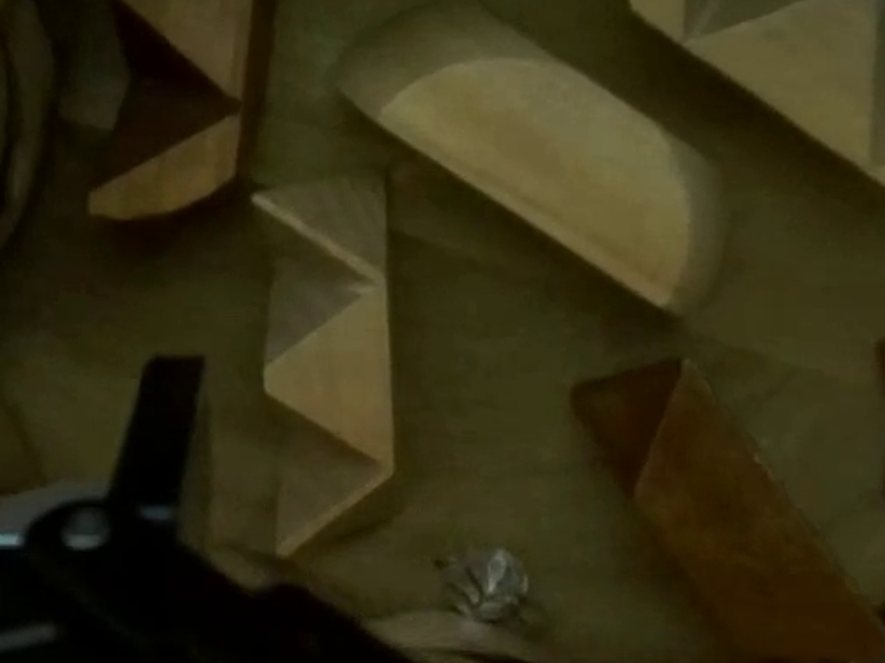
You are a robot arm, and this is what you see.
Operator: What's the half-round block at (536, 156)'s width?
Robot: 0.9in
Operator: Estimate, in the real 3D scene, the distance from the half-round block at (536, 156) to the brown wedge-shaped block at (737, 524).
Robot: 2.7in
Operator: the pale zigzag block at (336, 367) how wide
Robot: 0.8in
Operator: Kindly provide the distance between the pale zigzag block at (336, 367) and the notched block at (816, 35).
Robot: 3.5in
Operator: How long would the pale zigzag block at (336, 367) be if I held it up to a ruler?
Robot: 2.3in
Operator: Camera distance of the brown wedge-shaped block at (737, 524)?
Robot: 8.2in
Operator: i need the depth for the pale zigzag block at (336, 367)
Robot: 8.2in
